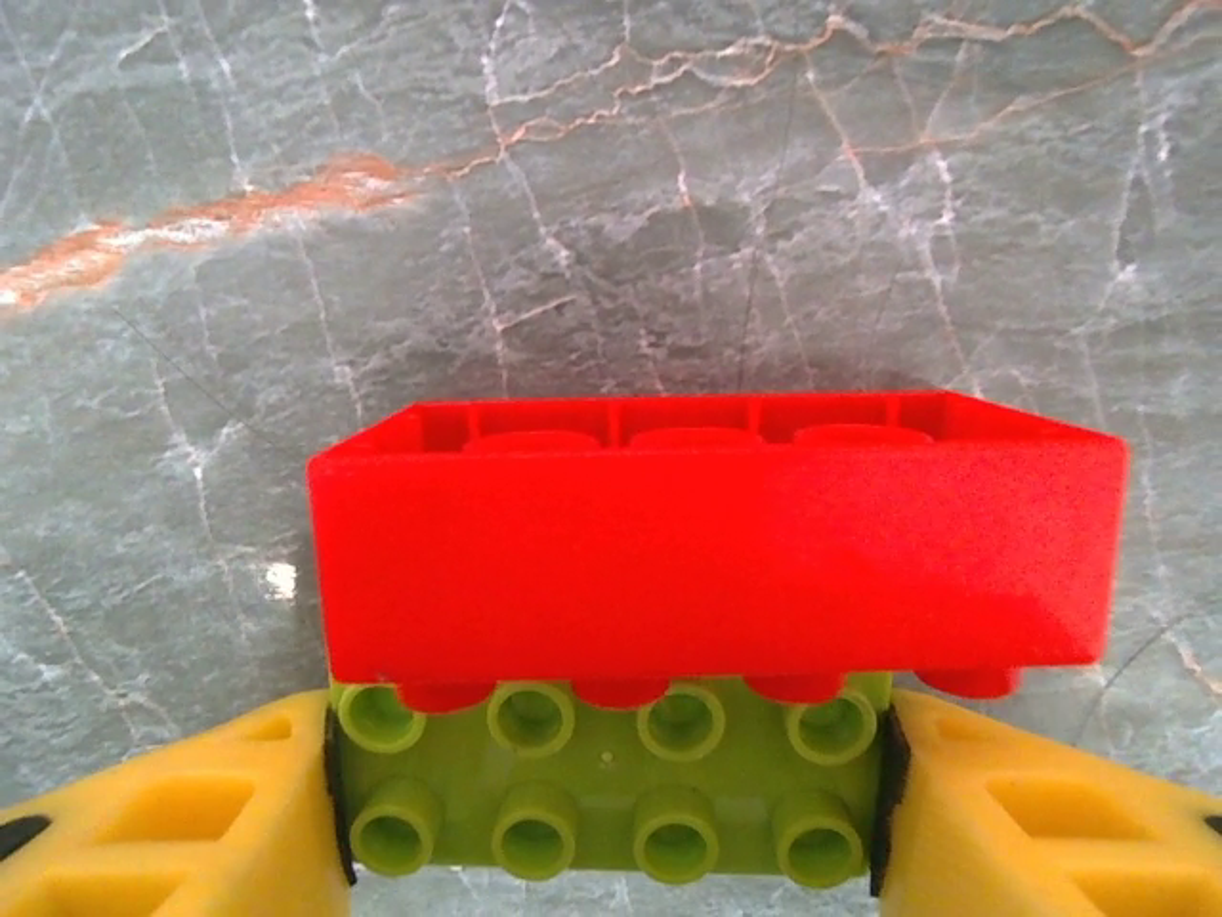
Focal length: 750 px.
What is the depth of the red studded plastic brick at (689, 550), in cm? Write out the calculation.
Real size ≈ 6.4 cm
Endpoints: (317, 558), (1115, 541)
Size in the image = sqrt((1115 - 317)^2 + (558 - 541)^2) = 798 px
Depth = focal length * real size / size in the image = 750 * 6.4 / 798 = 6.0 cm
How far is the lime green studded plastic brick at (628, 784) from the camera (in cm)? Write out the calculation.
Real size ≈ 6.0 cm
Endpoints: (344, 790), (876, 780)
Size in the image = sqrt((876 - 344)^2 + (790 - 780)^2) = 532 px
Depth = focal length * real size / size in the image = 750 * 6.0 / 532 = 8.5 cm
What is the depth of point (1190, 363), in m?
0.09
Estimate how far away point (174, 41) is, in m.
0.08
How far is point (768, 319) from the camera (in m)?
0.09
